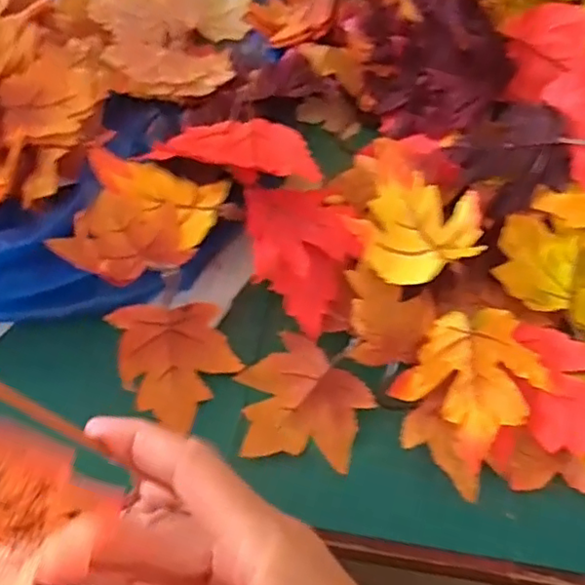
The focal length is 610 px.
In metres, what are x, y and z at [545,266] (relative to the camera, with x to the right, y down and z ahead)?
(0.169, -0.017, 0.405)

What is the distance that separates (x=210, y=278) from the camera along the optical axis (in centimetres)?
43.9

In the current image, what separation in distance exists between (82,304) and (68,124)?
0.13m

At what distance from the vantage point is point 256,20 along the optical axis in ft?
1.84

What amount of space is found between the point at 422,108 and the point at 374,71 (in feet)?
0.28

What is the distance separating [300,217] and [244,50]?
24.0 cm

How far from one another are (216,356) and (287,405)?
5.6 centimetres

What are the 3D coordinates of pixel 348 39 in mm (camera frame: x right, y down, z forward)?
(49, -219, 526)

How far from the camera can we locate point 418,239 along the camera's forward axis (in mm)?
418

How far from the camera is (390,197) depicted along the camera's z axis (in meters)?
0.42

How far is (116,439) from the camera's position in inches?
8.62

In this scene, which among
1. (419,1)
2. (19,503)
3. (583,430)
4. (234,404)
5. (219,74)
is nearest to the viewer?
(19,503)

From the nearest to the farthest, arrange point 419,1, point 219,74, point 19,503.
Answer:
point 19,503 → point 419,1 → point 219,74

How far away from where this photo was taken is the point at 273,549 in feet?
0.60

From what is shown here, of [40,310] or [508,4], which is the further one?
[508,4]

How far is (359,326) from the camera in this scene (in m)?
0.38

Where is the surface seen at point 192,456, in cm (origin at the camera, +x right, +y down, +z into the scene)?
(-3.4, 5.6, 20.6)

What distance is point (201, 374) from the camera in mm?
391

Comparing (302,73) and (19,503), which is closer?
(19,503)

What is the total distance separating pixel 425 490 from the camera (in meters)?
0.36

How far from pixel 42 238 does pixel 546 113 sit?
340 mm

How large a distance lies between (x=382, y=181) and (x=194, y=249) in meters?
0.14

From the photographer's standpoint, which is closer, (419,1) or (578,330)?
(578,330)
